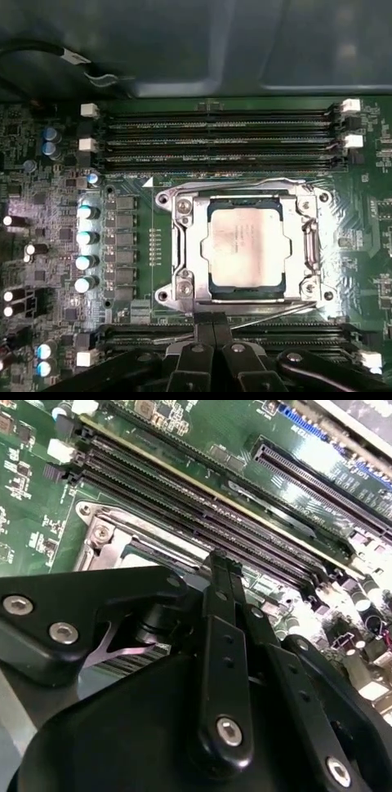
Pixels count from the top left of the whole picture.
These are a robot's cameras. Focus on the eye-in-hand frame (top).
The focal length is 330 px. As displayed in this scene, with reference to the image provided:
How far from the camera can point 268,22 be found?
0.442 feet

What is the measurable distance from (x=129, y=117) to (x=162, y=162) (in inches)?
1.36

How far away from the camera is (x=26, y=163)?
0.633ft

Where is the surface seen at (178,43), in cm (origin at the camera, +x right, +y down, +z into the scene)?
(-0.8, -7.1, 15.1)

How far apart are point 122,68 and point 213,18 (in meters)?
0.063

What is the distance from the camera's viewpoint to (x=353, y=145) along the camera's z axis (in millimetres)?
176

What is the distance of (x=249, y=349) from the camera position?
4.35 inches

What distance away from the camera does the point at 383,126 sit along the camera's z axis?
0.196 m

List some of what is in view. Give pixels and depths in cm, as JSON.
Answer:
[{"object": "cpu", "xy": [246, 244], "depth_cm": 18.0}]

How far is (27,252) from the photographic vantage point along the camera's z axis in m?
0.178

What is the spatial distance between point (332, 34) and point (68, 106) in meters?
0.151

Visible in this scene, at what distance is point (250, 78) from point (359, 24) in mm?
60

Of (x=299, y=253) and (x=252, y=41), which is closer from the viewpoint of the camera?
(x=252, y=41)

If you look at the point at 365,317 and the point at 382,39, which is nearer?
the point at 382,39

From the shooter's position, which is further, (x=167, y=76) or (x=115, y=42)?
(x=167, y=76)

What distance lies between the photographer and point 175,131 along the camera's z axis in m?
0.194

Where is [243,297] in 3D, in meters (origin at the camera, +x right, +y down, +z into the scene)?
(0.027, 0.057, 0.183)

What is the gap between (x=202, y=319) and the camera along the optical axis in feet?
0.476
